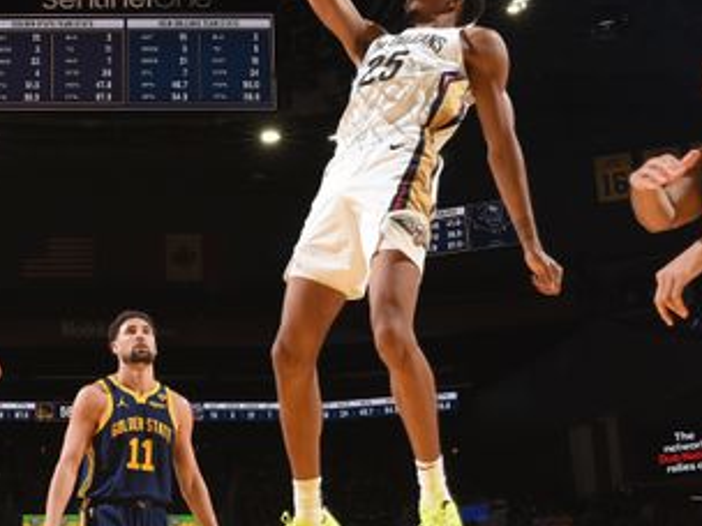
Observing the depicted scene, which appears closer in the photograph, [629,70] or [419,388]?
[419,388]

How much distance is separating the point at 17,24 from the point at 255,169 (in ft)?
32.6

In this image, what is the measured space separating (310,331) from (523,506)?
84.0 ft

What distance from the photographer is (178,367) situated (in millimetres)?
28940

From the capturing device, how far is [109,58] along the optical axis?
15.8m

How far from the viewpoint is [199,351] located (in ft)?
94.0

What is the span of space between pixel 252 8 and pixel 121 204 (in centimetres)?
780

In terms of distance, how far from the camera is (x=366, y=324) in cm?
2820

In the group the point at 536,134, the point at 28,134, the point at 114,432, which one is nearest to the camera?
the point at 114,432

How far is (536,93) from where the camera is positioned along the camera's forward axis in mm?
23801

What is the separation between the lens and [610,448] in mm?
28201

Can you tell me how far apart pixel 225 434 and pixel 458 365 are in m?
5.35

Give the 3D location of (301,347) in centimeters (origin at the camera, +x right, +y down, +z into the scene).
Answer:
(-16, 27, 456)

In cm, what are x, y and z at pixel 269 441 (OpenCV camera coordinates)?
(-182, 394, 3080)

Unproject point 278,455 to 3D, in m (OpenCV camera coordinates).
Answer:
(-1.61, 4.21, 30.63)

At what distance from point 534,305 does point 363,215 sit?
2395 centimetres

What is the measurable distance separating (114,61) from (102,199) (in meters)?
11.2

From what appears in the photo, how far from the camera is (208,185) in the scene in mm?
26715

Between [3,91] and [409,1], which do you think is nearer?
[409,1]

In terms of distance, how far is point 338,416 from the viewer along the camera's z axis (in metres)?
29.7

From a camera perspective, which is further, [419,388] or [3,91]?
[3,91]

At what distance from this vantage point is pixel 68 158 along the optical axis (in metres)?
24.9

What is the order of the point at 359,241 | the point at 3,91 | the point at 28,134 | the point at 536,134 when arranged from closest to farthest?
the point at 359,241
the point at 3,91
the point at 28,134
the point at 536,134
